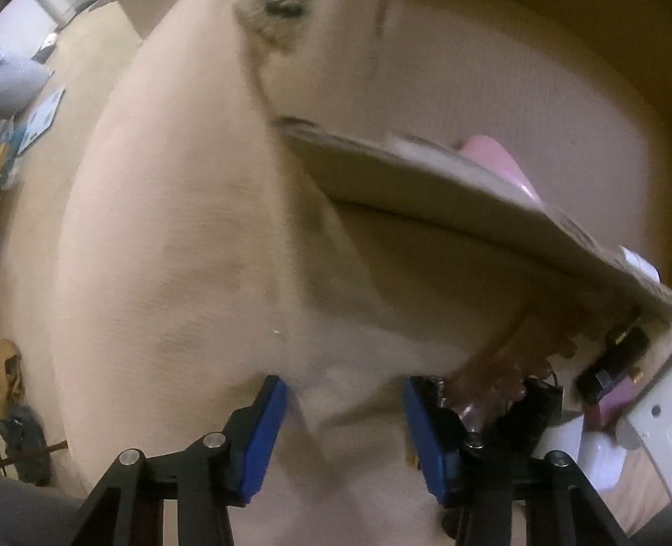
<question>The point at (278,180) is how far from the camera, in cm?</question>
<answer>12.0</answer>
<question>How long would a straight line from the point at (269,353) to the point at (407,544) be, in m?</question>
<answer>0.115</answer>
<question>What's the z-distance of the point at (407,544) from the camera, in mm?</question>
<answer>96</answer>
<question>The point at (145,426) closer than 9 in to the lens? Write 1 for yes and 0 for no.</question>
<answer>1</answer>
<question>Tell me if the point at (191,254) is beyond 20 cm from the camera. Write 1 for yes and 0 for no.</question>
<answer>0</answer>
